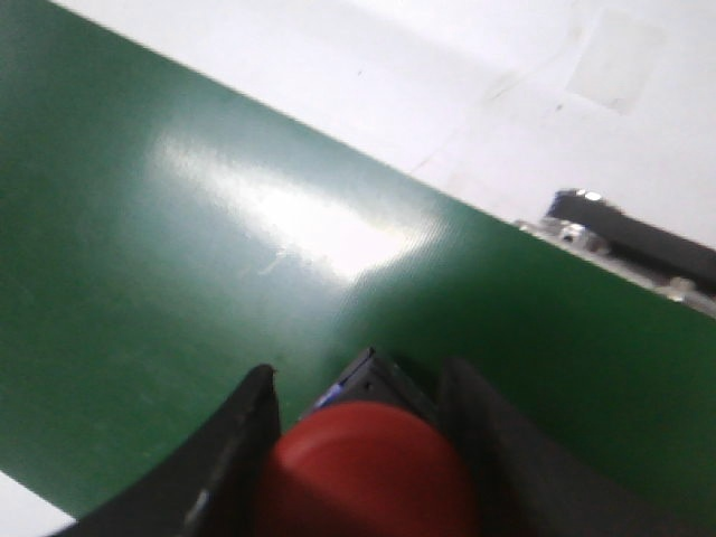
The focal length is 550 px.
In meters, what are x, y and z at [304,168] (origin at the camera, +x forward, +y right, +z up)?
(0.184, -0.017, 0.029)

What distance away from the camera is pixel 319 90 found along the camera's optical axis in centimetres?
25.9

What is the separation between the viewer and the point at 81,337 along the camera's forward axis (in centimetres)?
18.6

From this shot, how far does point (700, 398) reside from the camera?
0.551 feet

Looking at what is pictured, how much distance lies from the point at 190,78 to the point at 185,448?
5.55 inches

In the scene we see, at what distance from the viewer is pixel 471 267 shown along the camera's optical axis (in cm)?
17.6

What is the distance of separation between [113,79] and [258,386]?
0.14m

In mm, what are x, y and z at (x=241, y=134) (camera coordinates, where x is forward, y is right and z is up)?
(187, -38, 41)

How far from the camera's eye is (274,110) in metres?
0.19

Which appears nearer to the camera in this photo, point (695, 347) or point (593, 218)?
point (695, 347)

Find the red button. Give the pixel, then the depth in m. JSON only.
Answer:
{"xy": [363, 469], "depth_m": 0.087}

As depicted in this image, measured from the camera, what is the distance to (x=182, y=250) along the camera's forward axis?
0.19 m

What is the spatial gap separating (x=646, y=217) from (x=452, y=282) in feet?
0.39

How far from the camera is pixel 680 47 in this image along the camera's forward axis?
24.8 centimetres

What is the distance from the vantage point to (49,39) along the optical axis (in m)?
0.20

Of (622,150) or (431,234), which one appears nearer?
(431,234)

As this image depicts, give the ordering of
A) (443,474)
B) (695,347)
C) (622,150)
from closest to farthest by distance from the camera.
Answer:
(443,474)
(695,347)
(622,150)

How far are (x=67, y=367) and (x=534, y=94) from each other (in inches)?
8.63
